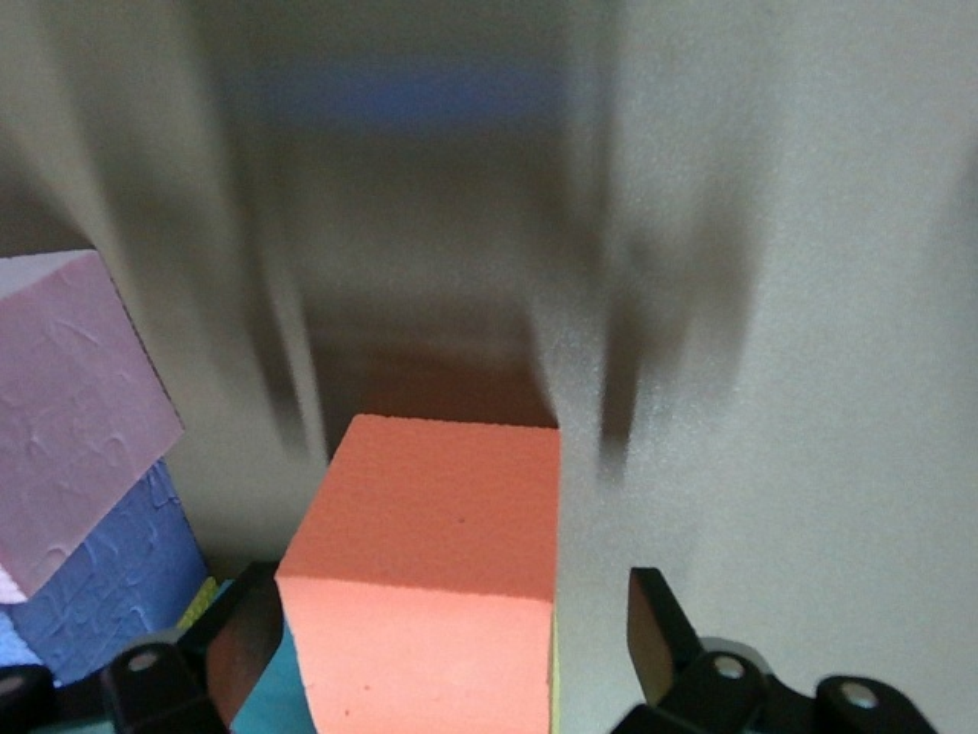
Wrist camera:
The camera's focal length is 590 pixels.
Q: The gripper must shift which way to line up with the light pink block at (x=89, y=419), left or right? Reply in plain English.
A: Relative to the end effector, the light pink block at (x=89, y=419) falls on the left.
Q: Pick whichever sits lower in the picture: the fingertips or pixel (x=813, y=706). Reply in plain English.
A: In the picture, pixel (x=813, y=706) appears lower than the fingertips.
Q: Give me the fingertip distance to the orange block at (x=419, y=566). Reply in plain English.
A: The distance from the fingertips to the orange block at (x=419, y=566) is 4.8 cm.
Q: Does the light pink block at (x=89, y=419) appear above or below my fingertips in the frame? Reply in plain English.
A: In the frame, the light pink block at (x=89, y=419) is above the fingertips.
